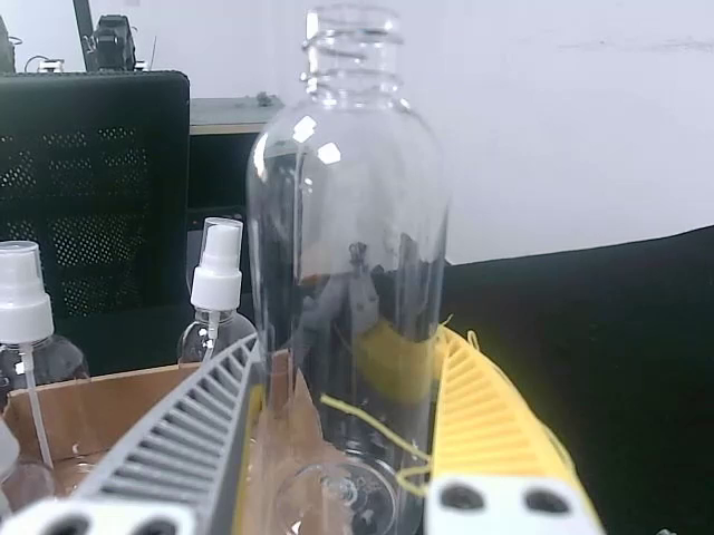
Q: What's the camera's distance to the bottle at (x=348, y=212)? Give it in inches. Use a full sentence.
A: As far as I can tell, the bottle at (x=348, y=212) is 3.8 inches from the camera.
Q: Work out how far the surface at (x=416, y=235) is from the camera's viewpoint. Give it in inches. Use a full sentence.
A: The distance from the camera to the surface at (x=416, y=235) is 4.0 inches.
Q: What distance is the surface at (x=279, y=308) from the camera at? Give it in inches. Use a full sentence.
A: The camera is separated from the surface at (x=279, y=308) by 4.2 inches.
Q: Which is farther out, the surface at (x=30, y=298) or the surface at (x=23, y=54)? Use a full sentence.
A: Measured from the camera, the farther of the surface at (x=30, y=298) and the surface at (x=23, y=54) is the surface at (x=23, y=54).
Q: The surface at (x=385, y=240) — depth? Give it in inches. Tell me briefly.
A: The surface at (x=385, y=240) sits 3.9 inches from the camera.
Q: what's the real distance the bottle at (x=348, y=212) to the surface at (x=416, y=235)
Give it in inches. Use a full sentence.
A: Measured point to point, the bottle at (x=348, y=212) and the surface at (x=416, y=235) are 0.6 inches apart.
